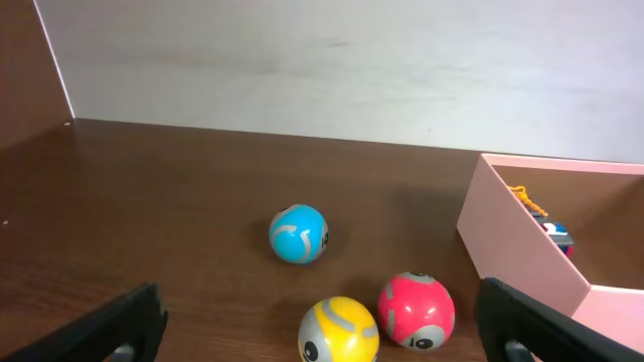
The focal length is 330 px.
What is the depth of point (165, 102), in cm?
64.1
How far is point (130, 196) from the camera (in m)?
0.440
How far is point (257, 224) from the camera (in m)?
0.400
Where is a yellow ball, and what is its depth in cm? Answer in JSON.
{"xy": [338, 338], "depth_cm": 21.8}
